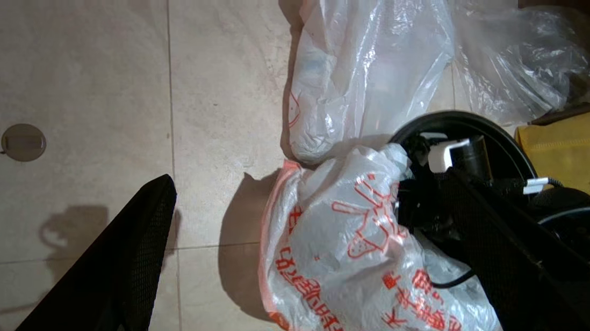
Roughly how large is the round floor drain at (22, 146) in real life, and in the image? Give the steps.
Actual size ≈ 6.0 cm
Edges: (21, 161), (26, 123)
Size in pixels = √((26 - 21)² + (161 - 123)²) = 38 px
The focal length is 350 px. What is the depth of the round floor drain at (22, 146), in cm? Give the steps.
Distance from the camera = focal length × actual size / size in pixels = 350 × 6.0 / 38 = 55.3 cm
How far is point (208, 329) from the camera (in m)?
0.61
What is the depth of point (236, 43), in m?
0.64
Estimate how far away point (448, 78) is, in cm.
77.3
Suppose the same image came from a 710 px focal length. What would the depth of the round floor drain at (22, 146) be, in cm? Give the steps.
Distance from the camera = focal length × actual size / size in pixels = 710 × 6.0 / 38 = 112.1 cm
